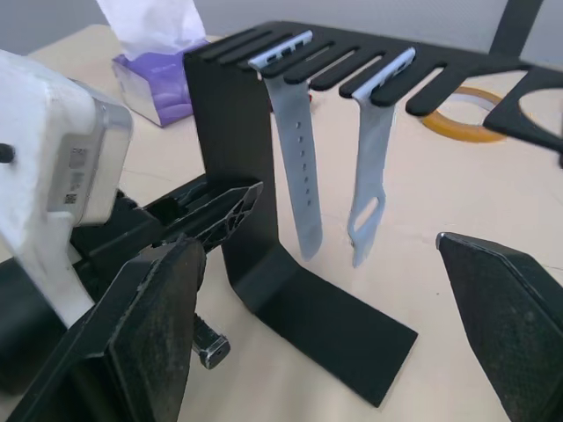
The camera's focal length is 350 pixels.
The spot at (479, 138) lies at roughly 36.8 centimetres from the camera.
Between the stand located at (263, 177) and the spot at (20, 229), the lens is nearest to the spot at (20, 229).
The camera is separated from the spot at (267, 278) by 24.8 centimetres.
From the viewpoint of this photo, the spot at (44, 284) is 9.5 centimetres away.
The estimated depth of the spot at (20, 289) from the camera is 10.8 centimetres.
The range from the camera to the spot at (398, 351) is 21.2 centimetres.
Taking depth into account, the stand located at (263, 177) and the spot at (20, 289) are 12.0 centimetres apart.
